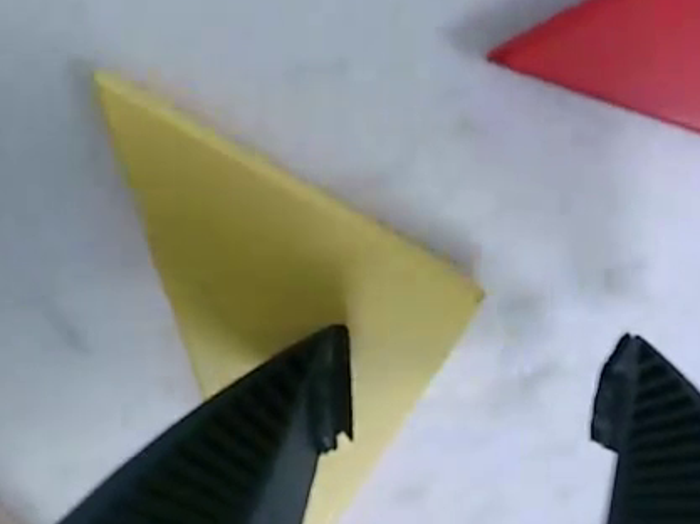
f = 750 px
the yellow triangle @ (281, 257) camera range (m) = 0.124
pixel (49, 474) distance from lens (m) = 0.135
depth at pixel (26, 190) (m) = 0.119
